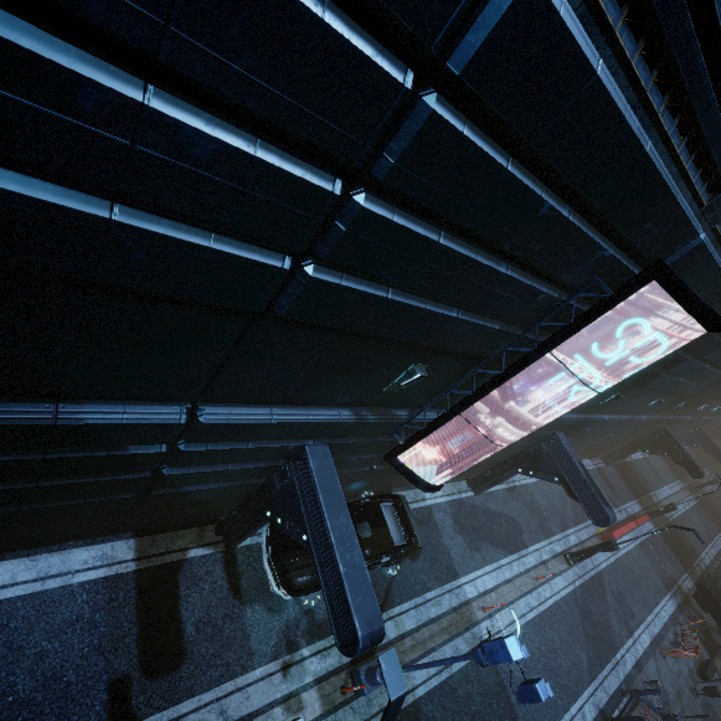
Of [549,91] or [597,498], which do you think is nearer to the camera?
[549,91]

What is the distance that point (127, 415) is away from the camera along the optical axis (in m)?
5.29

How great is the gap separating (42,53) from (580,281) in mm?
6673

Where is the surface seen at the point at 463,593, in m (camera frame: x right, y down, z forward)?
(3.78, 8.60, 14.81)

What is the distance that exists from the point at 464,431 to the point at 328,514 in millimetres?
5415

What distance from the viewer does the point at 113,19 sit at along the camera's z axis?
6.83 feet

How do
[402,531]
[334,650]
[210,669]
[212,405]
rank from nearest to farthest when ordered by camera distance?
[212,405] → [210,669] → [334,650] → [402,531]

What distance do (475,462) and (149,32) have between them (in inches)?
628

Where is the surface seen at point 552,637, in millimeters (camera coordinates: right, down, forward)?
(7726, 11139, 16274)

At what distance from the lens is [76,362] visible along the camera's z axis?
4.36 meters

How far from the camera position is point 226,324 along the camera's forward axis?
467 cm

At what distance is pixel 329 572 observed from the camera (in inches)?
283

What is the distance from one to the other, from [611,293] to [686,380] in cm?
1413

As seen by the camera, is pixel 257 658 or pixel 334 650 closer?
pixel 257 658

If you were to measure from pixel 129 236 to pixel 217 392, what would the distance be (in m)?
3.09

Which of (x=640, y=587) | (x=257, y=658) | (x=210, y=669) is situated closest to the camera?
(x=210, y=669)

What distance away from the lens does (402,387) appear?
7.71 metres

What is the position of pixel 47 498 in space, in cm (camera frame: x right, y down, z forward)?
(-503, 221, 630)

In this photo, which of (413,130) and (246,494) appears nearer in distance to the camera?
(413,130)

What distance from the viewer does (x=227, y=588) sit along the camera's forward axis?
1020 centimetres

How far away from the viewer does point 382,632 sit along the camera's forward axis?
22.2 feet

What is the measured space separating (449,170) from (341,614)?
6.97 m

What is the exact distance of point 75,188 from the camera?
110 inches
